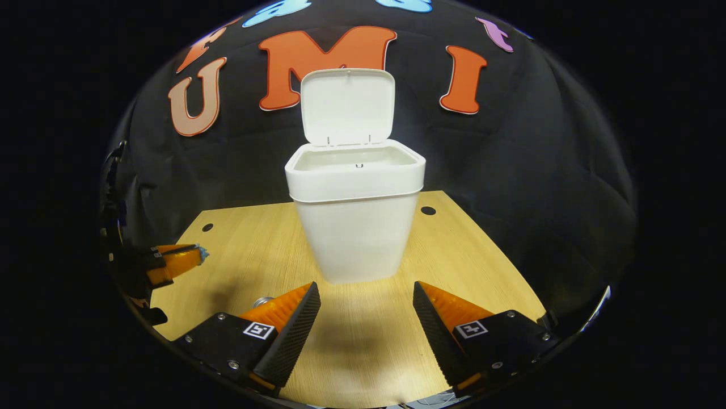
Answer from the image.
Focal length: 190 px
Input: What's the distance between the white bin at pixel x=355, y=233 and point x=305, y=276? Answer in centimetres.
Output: about 21.0 centimeters
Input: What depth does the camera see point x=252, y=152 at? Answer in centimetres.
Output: about 45.4 centimeters
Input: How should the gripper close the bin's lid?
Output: Push the raised lid gently forward from behind so it swings down on its hinges without tipping the bin.
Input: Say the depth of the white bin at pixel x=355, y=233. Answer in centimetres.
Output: about 27.9 centimeters
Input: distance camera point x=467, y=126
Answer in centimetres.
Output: about 47.6 centimeters
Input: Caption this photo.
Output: A gripper faces an open white bin on a wooden table, with colourful letters on the dark backdrop behind it.
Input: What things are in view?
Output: A white bin with its lid open, a light wooden table, colourful letters on a black backdrop, and black and orange gripper fingers.
